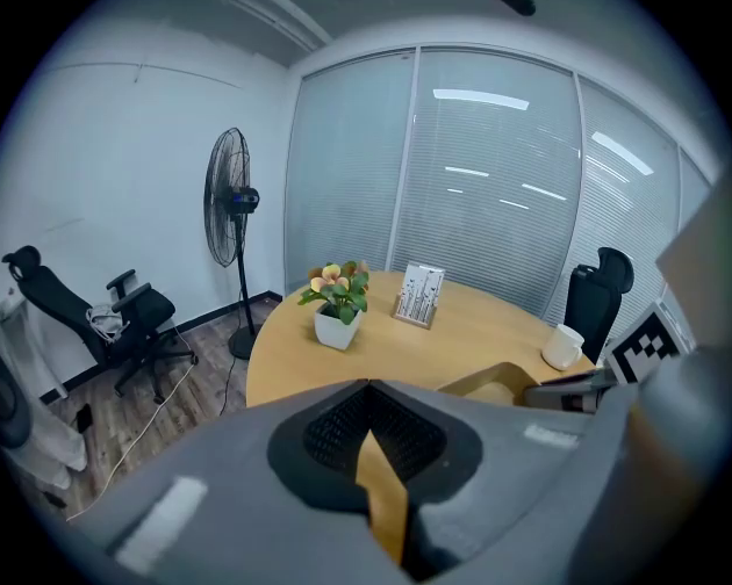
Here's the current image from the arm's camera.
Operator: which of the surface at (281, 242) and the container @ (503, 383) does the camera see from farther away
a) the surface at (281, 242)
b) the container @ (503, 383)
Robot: a
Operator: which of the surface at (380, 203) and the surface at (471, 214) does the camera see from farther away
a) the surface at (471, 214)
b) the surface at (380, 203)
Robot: b
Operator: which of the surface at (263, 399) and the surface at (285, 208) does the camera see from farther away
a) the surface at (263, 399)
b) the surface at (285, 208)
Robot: b
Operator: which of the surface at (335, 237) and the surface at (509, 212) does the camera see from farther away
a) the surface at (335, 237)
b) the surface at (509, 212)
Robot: a
